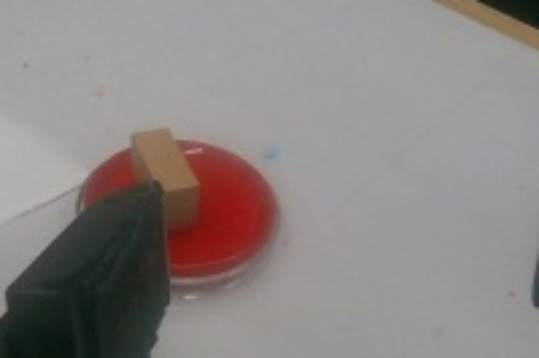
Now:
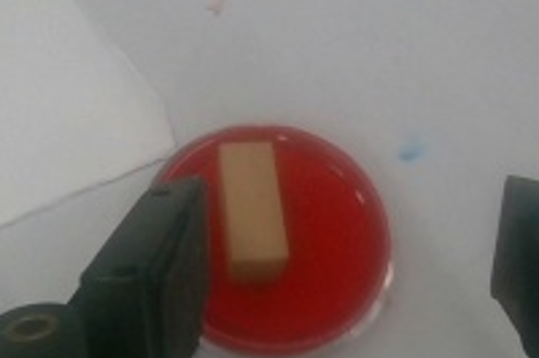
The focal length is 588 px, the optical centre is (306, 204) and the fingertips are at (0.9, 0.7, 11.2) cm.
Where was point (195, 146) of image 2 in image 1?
[110, 159]
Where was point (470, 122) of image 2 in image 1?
[308, 132]
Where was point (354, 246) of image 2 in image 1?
[248, 204]
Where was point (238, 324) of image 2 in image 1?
[174, 256]
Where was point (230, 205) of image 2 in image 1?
[150, 165]
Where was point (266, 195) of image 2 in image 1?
[175, 157]
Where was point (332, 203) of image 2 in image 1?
[227, 181]
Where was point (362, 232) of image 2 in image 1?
[253, 199]
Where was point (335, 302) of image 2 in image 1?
[242, 234]
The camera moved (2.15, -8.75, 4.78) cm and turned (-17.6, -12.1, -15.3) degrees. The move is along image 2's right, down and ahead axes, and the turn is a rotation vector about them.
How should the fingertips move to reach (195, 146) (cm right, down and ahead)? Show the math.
Match in image 1: (110, 159)
Lens distortion: small
With the camera's turn undone = (110, 159) rotated by (17.6, 12.1, 15.3) degrees = (274, -62)
Parallax in y = -62 − 146 = -208 px
Pixels from centre = -62 − 204 = -266 px
Depth = (focal length × move down − pixels from centre × move ahead) ÷ parallax = (588 × (-8.75) − (-266) × 4.78) ÷ (-208) = (-5145 − (-1271.48)) ÷ (-208) = -3873.52 ÷ (-208) = 18.6 cm
Right of the camera = (x − centre x) × depth ÷ focal length = (195 − 306) × 18.6 ÷ 588 = -3.5 cm
Down from the camera = (y − centre y) × depth ÷ focal length = (146 − 204) × 18.6 ÷ 588 = -1.8 cm
Offset = (right, down, depth) − fingertips = (-3.5, -1.8, 18.6) − (0.9, 0.7, 11.2) = (-4.4, -2.5, 7.4) cm
Between the fingers? no
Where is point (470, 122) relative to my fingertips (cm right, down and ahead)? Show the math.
Match in image 1: (308, 132)
Lens distortion: small
With the camera's turn undone = (308, 132) rotated by (17.6, 12.1, 15.3) degrees = (487, -47)
Parallax in y = -47 − 122 = -169 px
Pixels from centre = -47 − 204 = -251 px
Depth = (focal length × move down − pixels from centre × move ahead) ÷ parallax = (588 × (-8.75) − (-251) × 4.78) ÷ (-169) = (-5145 − (-1199.78)) ÷ (-169) = -3945.22 ÷ (-169) = 23.3 cm
Right of the camera = (x − centre x) × depth ÷ focal length = (470 − 306) × 23.3 ÷ 588 = 6.5 cm
Down from the camera = (y − centre y) × depth ÷ focal length = (122 − 204) × 23.3 ÷ 588 = -3.2 cm
Offset = (right, down, depth) − fingertips = (6.5, -3.2, 23.3) − (0.9, 0.7, 11.2) = (5.6, -3.9, 12.1) cm
Between the fingers? no
